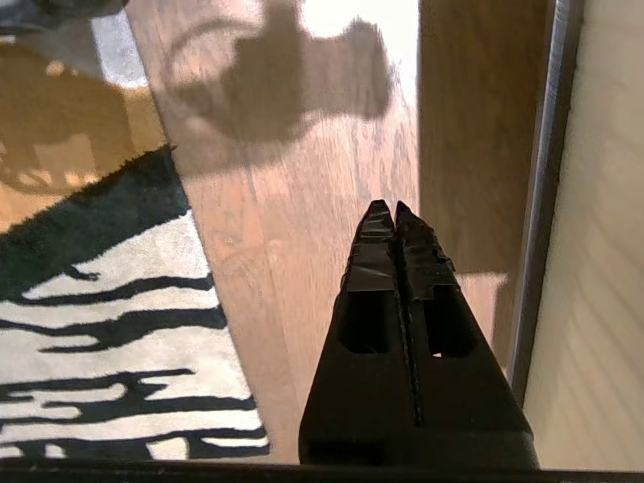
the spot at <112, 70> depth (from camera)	498 mm
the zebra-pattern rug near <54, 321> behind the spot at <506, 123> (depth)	198 mm
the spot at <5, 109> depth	528 mm
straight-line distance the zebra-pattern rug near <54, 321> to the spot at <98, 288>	106 mm
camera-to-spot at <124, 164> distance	553 mm
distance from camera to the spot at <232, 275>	627 mm
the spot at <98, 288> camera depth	650 mm
